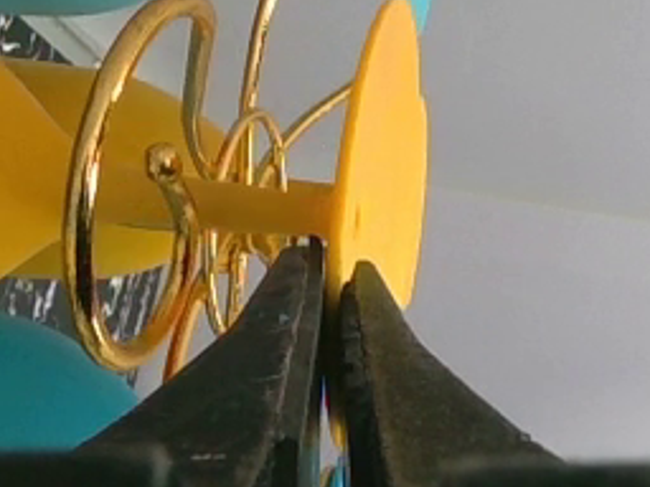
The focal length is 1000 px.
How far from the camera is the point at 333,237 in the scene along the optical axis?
134 mm

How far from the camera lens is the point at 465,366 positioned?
100.2 cm

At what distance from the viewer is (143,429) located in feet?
0.270

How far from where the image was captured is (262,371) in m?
0.094

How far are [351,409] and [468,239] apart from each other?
96.5cm

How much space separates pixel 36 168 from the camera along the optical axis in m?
0.151

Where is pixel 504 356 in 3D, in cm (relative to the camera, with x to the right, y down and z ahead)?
(17.7, 11.0, 99.7)

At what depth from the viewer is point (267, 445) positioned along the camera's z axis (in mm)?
76

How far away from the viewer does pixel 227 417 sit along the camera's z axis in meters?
0.083

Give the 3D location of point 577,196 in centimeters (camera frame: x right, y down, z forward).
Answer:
(25.3, -4.8, 99.1)

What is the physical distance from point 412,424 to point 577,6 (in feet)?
1.945

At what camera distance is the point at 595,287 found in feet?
3.274

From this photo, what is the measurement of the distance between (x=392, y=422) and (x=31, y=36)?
2.293 feet

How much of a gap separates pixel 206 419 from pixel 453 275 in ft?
3.153

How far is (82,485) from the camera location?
3.4cm

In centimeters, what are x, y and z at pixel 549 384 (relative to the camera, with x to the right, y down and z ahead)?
(21.8, 13.5, 97.9)
